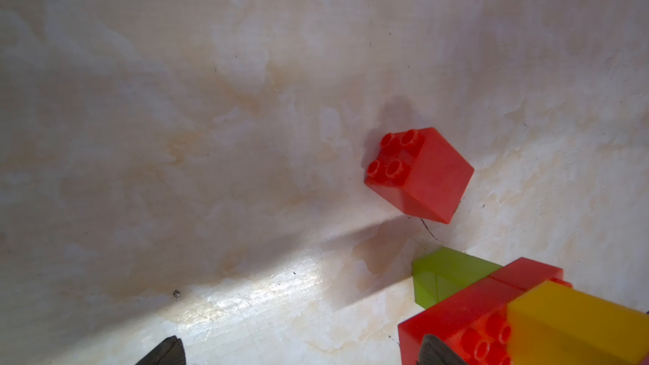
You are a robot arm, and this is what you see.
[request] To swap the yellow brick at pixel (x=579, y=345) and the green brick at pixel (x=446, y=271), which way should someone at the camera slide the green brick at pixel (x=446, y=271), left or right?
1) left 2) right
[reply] 2) right
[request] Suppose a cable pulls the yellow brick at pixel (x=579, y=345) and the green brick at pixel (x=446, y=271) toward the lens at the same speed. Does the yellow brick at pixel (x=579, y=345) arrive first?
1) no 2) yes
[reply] 2) yes
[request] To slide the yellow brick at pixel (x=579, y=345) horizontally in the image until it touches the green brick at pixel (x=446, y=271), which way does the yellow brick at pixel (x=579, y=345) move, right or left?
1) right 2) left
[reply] 2) left
